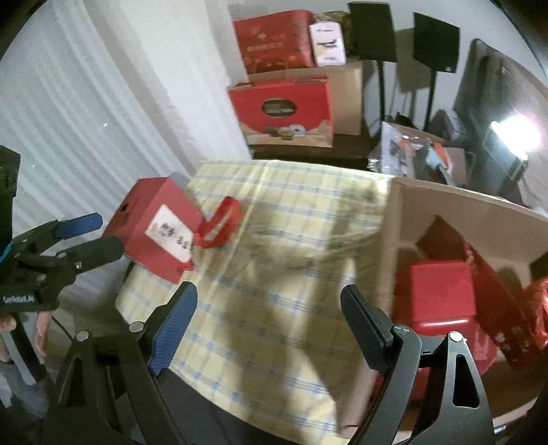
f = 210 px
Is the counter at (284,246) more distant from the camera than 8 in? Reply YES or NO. YES
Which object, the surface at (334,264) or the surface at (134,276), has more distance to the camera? surface at (134,276)
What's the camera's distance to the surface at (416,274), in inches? 6.3
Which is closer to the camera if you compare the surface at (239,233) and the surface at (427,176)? surface at (239,233)
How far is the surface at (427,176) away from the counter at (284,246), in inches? 19.6
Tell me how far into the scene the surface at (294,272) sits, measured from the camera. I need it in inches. 10.9
